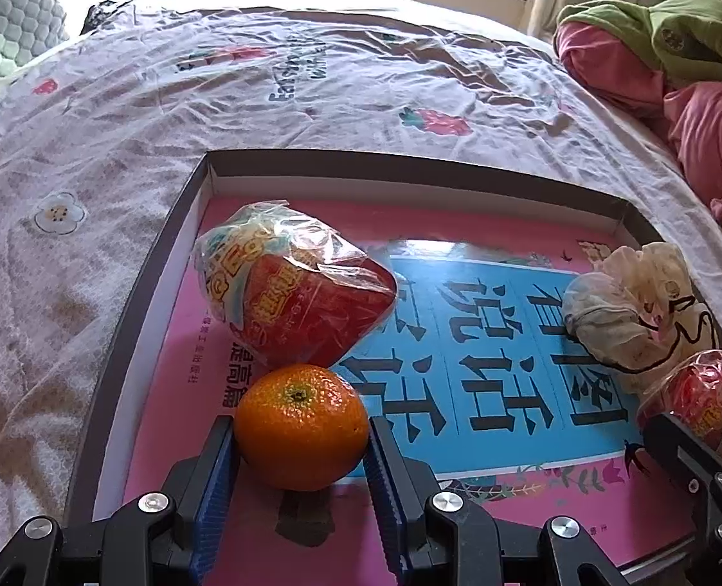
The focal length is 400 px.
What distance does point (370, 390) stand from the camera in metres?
0.15

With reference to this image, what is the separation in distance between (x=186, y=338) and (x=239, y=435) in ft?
0.22

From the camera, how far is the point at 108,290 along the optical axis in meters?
0.16

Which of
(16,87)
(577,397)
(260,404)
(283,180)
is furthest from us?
(16,87)

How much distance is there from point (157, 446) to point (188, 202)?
0.12 metres

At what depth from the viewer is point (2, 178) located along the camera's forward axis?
0.19 metres

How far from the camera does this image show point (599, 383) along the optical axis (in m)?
0.16

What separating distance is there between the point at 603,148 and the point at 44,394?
1.833 feet

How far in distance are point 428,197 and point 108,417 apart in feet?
0.68

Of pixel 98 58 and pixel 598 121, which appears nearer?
pixel 98 58

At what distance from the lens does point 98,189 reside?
205mm

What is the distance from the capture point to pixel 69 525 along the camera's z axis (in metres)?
0.07

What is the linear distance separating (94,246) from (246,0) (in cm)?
92.6

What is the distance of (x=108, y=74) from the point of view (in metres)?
0.35

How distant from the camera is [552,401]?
0.15 meters

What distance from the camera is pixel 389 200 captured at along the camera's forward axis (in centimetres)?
23.5

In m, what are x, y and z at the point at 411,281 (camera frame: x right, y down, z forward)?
(0.025, -0.006, 0.192)

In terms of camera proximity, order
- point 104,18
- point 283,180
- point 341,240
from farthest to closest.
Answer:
point 104,18, point 283,180, point 341,240

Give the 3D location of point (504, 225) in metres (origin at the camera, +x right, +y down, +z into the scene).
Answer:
(0.092, -0.043, 0.239)

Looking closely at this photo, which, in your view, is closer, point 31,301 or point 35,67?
point 31,301

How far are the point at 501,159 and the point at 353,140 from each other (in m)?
0.13

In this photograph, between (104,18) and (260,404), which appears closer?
(260,404)

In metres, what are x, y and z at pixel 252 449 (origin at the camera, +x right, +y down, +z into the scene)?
(-0.029, 0.042, 0.098)
